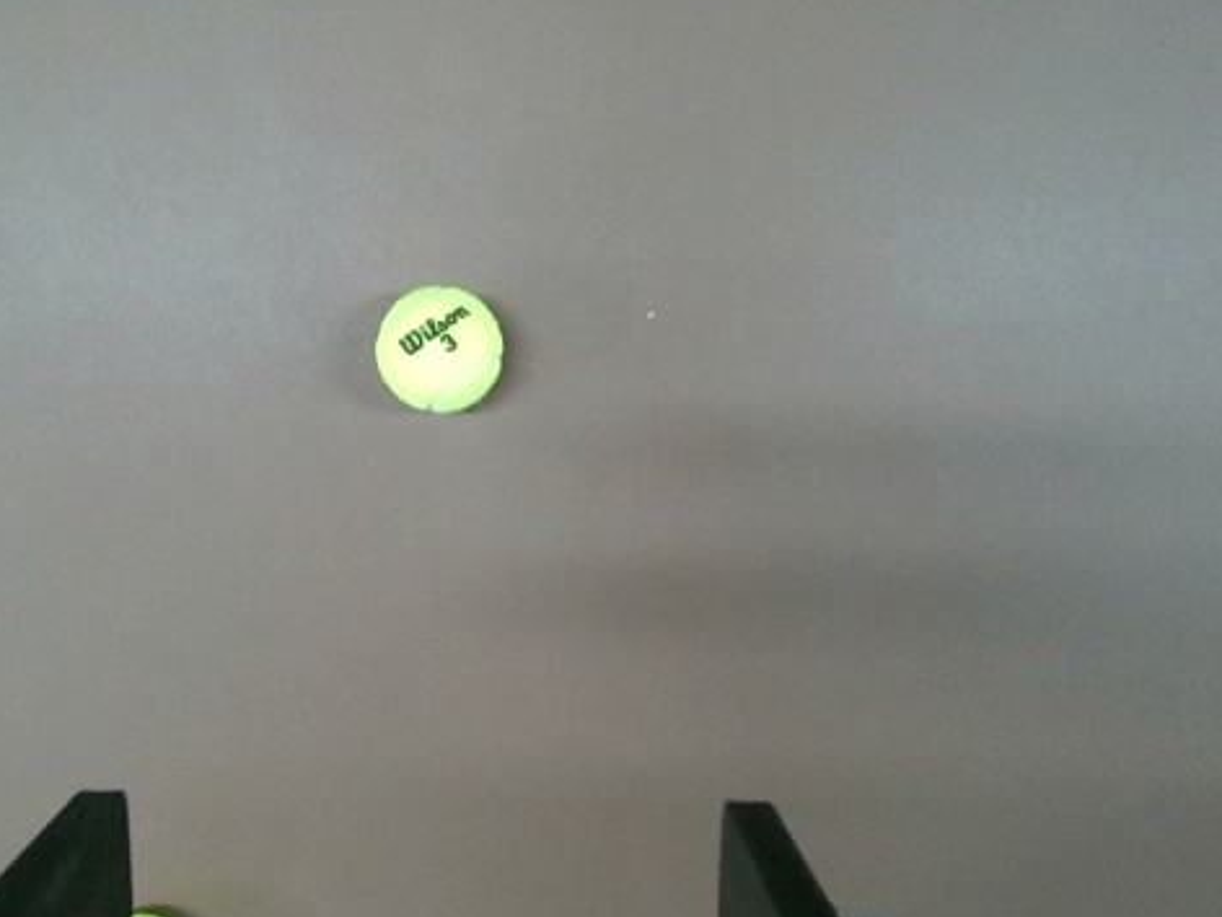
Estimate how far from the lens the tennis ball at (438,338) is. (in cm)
Around 52.5 cm
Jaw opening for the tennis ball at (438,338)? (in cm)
Around 6.8 cm
